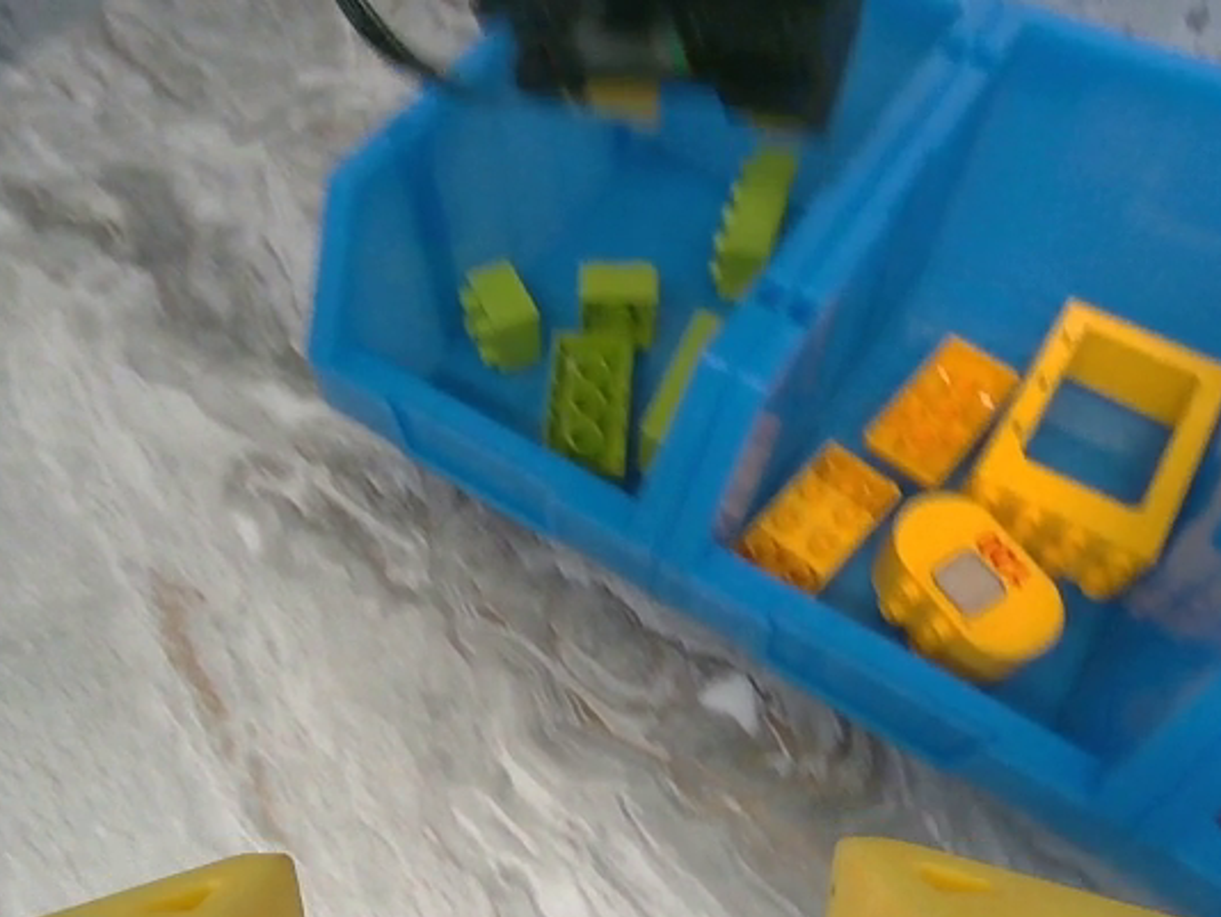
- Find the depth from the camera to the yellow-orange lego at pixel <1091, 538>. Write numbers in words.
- Thirty-one centimetres
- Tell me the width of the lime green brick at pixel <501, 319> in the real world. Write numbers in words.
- Three centimetres
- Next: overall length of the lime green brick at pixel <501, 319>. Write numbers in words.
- Four centimetres
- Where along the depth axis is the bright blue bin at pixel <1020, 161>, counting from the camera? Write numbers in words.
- Thirty-four centimetres
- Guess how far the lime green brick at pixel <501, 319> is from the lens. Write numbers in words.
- Thirty-six centimetres
